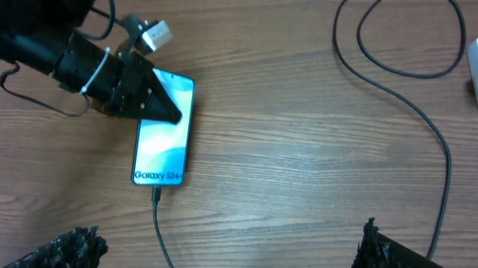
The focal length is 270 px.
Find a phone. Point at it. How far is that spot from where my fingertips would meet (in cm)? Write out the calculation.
Where the fingertips would meet: pixel (229, 243), depth ≈ 9.5 cm
Phone: pixel (161, 143), depth ≈ 37.5 cm
Ahead = object depth - fingertip depth = 37.5 - 9.5 = 28.0 cm
Right of the fingertips ≈ -9.5 cm
Down from the fingertips ≈ -3.7 cm
Straight-line distance = sqrt(ahead^2 + right^2 + down^2) = sqrt(28.0^2 + (-9.5)^2 + (-3.7)^2) = 29.8 cm
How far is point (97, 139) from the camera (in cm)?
47.1
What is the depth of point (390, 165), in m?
0.391
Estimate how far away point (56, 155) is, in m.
0.474
